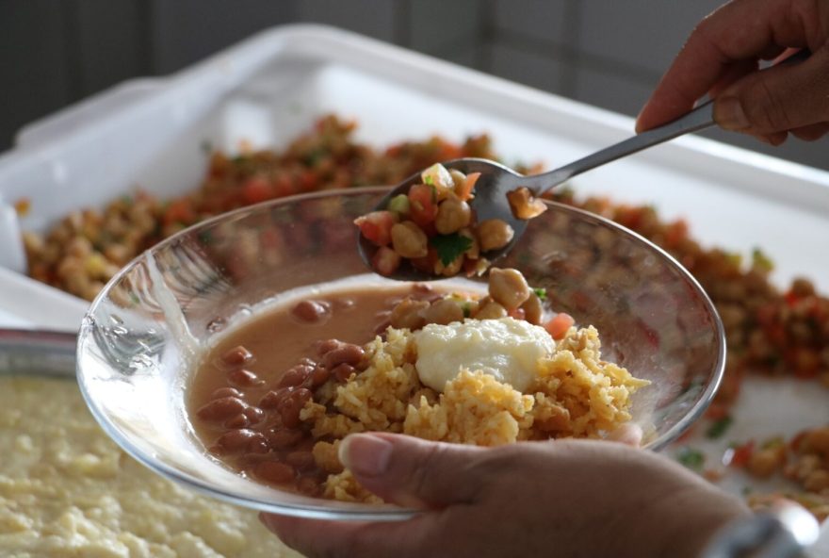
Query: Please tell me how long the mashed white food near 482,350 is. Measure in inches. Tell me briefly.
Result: Around 1.7 in long.
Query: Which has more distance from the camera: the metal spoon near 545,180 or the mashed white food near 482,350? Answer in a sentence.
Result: It's the metal spoon.
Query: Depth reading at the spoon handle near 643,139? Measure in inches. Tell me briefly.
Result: 23.5 in or so.
